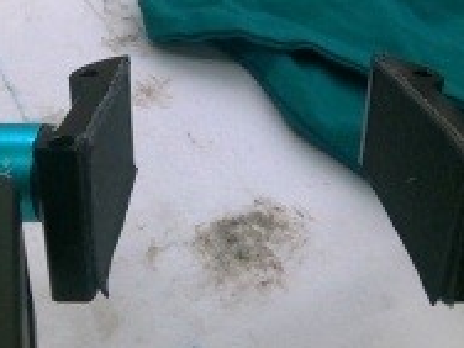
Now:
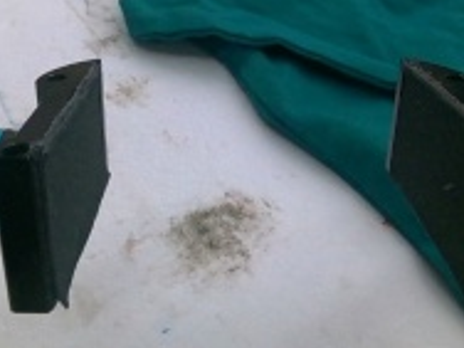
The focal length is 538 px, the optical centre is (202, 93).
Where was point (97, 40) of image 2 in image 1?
[115, 38]
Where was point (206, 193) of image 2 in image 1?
[233, 200]
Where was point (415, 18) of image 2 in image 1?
[448, 27]
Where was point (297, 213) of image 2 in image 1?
[332, 225]
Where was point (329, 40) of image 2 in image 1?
[360, 46]
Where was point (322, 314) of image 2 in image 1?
[363, 336]
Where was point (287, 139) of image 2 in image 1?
[318, 146]
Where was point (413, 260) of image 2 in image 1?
hidden
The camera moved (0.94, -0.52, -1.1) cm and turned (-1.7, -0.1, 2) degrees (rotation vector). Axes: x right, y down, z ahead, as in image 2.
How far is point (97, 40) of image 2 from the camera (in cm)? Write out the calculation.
Same point in image 1: (115, 38)
Lens distortion: small
With the camera's turn undone = (115, 38) rotated by (1.7, 0.1, -2) degrees = (114, 25)
Parallax in x = 114 - 97 = 17 px
Pixels from centre = 114 - 202 = -88 px
Depth = (focal length * move right - pixels from centre * move ahead) / parallax = (538 * 0.94 - (-88) * (-1.1)) / 17 = (505.72 - 96.8) / 17 = 408.92 / 17 = 24.1 cm
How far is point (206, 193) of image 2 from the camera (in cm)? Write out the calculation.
Same point in image 1: (233, 200)
Lens distortion: small
With the camera's turn undone = (233, 200) rotated by (1.7, 0.1, -2) degrees = (237, 182)
Parallax in x = 237 - 206 = 31 px
Pixels from centre = 237 - 202 = 35 px
Depth = (focal length * move right - pixels from centre * move ahead) / parallax = (538 * 0.94 - 35 * (-1.1)) / 31 = (505.72 - (-38.5)) / 31 = 544.22 / 31 = 17.6 cm
